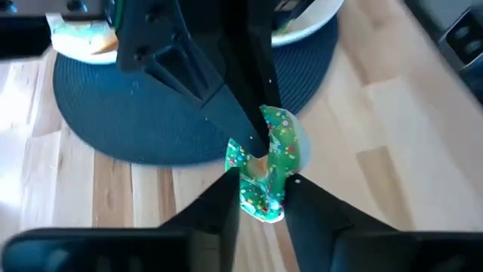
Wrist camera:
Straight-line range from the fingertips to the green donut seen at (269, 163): 8 millimetres.
